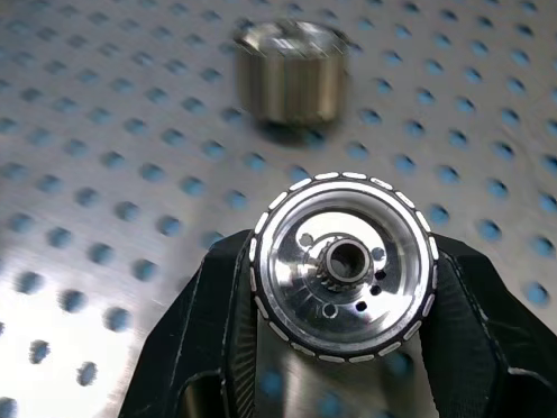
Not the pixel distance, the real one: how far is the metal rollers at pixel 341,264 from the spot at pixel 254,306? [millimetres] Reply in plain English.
Straight-line distance, the metal rollers at pixel 341,264 to the spot at pixel 254,306: 20 millimetres.

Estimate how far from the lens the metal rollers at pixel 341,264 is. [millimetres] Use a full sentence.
The metal rollers at pixel 341,264 sit 88 millimetres from the camera.

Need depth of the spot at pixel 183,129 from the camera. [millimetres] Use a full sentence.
Relative to the camera, the spot at pixel 183,129 sits at a depth of 156 millimetres.

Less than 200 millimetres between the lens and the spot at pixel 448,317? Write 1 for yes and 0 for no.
1

